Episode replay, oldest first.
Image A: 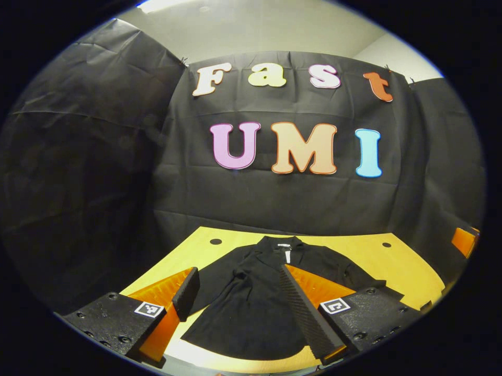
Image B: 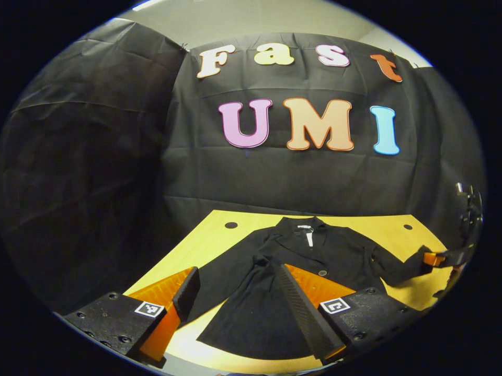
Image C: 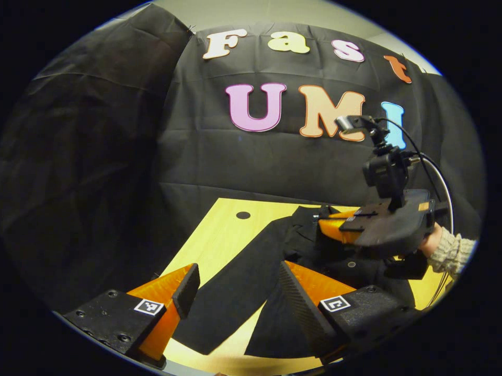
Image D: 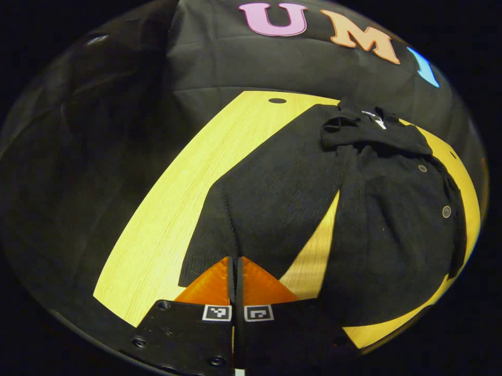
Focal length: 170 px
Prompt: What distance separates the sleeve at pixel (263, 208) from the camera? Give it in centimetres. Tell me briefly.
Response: Somewhere near 16.2 centimetres.

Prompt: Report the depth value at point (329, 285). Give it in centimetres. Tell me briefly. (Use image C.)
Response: About 8.7 centimetres.

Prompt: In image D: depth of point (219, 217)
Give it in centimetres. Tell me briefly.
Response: 15.4 centimetres, roughly.

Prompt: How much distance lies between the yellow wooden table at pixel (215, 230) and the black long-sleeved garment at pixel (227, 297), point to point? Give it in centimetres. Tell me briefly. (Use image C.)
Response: 24.1 centimetres or so.

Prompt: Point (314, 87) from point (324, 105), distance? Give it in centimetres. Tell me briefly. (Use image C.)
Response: approx 10.9 centimetres

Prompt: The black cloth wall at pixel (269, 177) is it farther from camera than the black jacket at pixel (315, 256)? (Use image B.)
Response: yes

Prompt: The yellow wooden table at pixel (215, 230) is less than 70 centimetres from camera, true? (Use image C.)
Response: yes

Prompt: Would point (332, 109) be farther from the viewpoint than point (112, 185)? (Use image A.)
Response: yes

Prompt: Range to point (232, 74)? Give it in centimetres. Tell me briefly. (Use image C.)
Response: Estimated at 67.5 centimetres.

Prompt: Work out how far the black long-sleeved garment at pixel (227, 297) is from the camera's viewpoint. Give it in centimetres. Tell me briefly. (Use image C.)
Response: About 24.1 centimetres from the camera.

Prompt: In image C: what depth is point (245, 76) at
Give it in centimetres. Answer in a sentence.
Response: Its depth is about 66.8 centimetres.

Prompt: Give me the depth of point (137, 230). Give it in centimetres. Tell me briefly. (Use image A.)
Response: Close to 72.4 centimetres.

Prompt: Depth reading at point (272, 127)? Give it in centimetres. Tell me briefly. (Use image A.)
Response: 81.0 centimetres or so.

